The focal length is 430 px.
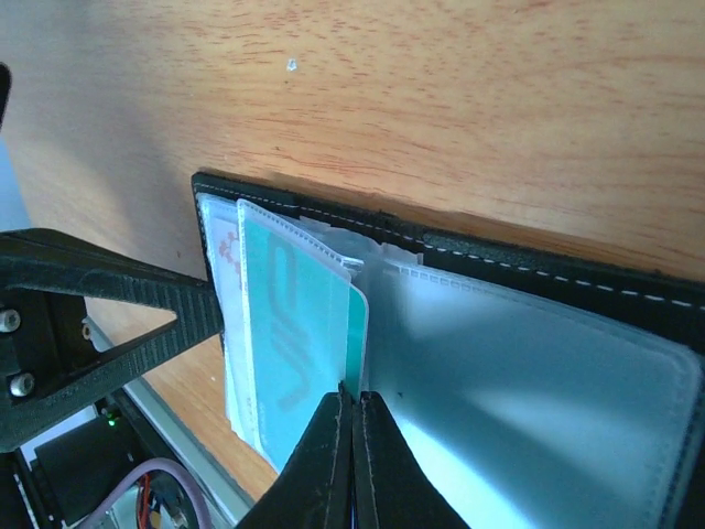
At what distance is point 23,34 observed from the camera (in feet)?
0.829

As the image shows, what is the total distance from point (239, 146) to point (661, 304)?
0.109 metres

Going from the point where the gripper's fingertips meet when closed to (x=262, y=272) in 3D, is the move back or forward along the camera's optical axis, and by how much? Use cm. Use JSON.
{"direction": "forward", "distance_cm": 2.6}

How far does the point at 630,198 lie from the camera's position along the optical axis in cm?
6.0

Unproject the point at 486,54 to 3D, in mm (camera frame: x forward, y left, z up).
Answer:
(68, -22, 33)

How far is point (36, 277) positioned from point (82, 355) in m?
0.045

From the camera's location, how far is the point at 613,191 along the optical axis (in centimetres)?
6.2

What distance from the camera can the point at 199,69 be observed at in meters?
0.129

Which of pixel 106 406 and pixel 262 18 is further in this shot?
pixel 106 406

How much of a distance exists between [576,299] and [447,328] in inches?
0.94

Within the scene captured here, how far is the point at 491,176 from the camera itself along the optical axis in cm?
7.4

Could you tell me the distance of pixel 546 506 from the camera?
3.02 inches

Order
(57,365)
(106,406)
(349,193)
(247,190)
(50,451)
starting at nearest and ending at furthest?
(349,193) → (247,190) → (57,365) → (50,451) → (106,406)

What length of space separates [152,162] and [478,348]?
0.504 feet

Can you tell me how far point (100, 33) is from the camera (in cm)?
17.3

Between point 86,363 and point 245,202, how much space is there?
0.318 feet

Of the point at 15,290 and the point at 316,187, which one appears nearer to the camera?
the point at 316,187

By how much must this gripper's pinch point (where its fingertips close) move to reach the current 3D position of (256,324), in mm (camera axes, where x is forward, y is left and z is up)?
(37, 29, 15)

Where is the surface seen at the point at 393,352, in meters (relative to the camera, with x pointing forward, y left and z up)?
(0.094, -0.010, -0.020)

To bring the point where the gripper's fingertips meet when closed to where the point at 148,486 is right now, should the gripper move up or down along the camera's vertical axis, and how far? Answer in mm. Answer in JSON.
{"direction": "down", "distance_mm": 140}

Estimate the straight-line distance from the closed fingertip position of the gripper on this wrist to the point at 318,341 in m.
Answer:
0.020

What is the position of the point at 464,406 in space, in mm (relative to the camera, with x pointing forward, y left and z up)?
(84, -22, -28)

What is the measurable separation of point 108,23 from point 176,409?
0.212 metres

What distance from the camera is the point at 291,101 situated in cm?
10.5

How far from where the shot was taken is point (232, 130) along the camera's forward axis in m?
0.126

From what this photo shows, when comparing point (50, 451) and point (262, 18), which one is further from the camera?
point (50, 451)

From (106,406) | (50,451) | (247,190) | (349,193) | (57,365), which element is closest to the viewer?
(349,193)
